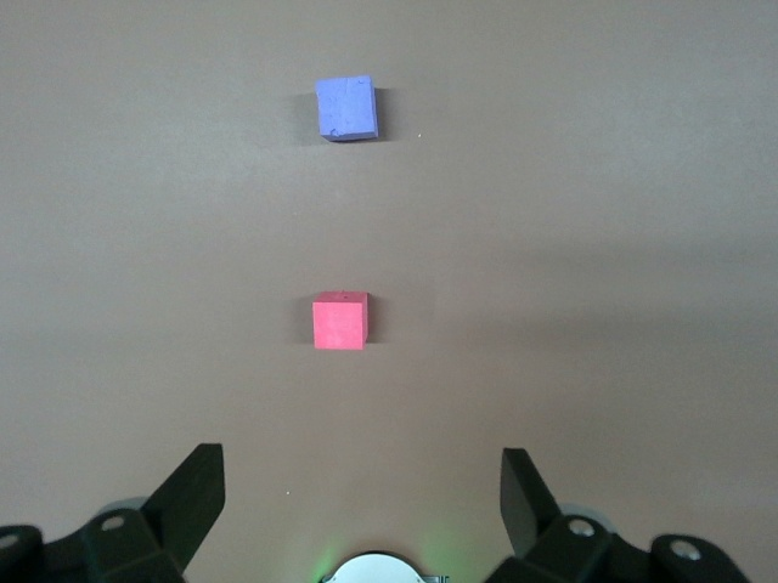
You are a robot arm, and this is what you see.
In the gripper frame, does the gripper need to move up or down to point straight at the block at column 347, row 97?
up
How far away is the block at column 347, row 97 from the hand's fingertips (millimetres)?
449
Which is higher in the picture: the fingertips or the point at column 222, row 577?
the fingertips
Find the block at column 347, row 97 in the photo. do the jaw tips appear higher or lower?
lower
